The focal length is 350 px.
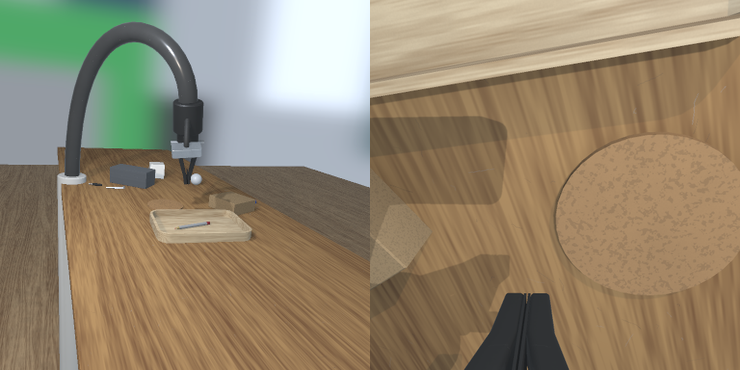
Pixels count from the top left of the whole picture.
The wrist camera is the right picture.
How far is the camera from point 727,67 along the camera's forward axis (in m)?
0.152

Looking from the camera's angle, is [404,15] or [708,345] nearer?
[404,15]

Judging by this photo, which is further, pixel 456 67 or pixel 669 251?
pixel 669 251

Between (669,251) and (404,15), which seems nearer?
(404,15)

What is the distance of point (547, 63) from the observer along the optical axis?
0.137 m

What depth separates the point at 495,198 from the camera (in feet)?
0.631

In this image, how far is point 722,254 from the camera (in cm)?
19.0

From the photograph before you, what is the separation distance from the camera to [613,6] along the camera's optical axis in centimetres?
14.2

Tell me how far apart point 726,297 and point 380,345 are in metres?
0.247

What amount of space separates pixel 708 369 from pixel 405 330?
0.700 feet

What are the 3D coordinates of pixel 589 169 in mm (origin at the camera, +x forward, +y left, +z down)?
(175, -17, -8)

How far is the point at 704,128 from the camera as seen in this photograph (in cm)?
16.5

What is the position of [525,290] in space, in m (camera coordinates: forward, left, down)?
(0.221, 0.019, 0.068)

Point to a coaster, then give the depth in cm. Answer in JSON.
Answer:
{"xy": [653, 214], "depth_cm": 18.3}

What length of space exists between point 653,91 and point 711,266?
0.102 metres

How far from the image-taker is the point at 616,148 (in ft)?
0.553

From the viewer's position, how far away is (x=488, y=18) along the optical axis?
148mm

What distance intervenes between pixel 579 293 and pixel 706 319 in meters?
0.079
